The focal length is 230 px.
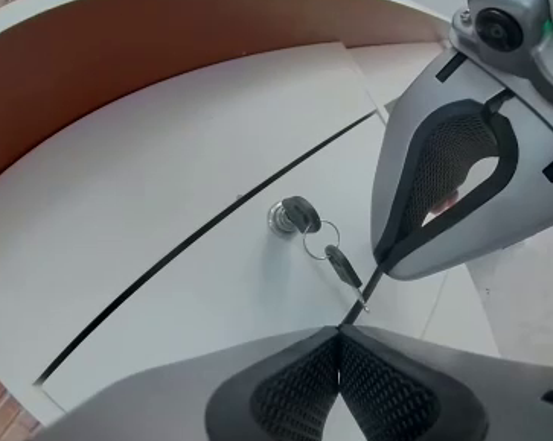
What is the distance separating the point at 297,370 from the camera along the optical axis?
0.08 m

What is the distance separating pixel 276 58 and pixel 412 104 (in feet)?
0.41

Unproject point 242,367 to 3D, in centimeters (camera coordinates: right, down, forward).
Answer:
(-1.3, 5.0, 7.4)

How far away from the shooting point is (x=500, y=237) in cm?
5.9

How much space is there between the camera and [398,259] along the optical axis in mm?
100

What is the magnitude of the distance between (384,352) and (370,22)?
0.966ft

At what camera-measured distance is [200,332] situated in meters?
0.13

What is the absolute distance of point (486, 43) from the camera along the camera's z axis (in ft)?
0.16

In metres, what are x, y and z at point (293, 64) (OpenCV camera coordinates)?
(0.008, -0.131, 0.173)

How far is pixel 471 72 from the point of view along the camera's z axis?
64 mm

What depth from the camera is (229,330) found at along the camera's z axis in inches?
5.33

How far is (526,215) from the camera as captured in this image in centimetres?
5.1

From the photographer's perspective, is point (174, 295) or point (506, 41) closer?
point (506, 41)

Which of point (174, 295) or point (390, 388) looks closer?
point (390, 388)

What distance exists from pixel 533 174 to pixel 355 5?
19.9 centimetres

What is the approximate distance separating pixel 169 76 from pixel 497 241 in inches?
7.49

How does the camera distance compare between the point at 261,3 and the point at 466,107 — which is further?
the point at 261,3

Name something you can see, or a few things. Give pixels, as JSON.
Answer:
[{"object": "lock", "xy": [294, 218]}]
